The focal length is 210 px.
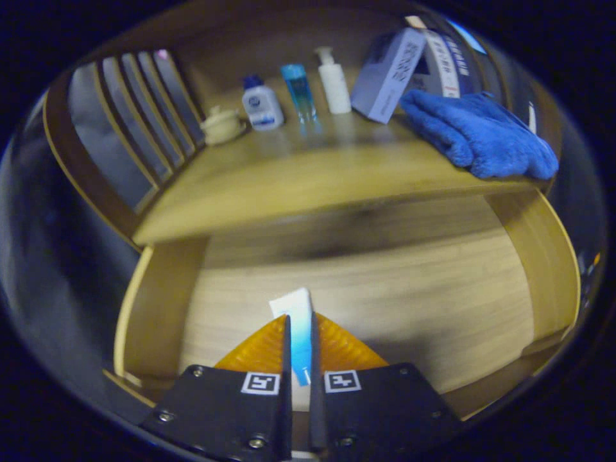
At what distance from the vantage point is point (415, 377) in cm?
5.5

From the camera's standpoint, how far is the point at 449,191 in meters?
0.154

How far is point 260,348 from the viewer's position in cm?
9.3

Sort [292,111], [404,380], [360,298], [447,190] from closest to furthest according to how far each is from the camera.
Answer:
1. [404,380]
2. [447,190]
3. [360,298]
4. [292,111]

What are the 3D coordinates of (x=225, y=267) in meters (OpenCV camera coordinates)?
(-0.120, 0.061, 0.285)

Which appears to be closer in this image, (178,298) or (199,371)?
(199,371)

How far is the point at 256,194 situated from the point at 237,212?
0.029 metres

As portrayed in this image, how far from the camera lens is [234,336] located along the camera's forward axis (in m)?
0.213

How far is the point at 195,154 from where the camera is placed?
1.115 feet

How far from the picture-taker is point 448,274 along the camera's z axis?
0.215m

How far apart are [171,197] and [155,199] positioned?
31 millimetres

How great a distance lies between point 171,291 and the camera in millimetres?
230

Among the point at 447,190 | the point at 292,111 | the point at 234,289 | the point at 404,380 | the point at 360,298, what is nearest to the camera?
the point at 404,380

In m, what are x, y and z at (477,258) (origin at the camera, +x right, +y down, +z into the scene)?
(0.233, 0.039, 0.216)

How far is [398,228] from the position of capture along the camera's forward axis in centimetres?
27.4

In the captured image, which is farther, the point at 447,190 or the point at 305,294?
the point at 305,294

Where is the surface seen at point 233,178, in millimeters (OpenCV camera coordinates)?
(-89, -74, 234)

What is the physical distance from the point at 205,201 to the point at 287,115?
0.984 ft

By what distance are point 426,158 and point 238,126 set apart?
331 mm

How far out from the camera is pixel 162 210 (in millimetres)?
223

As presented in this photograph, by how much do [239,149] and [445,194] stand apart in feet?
0.975

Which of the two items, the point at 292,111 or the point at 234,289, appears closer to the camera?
the point at 234,289

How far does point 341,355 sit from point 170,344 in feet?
0.809
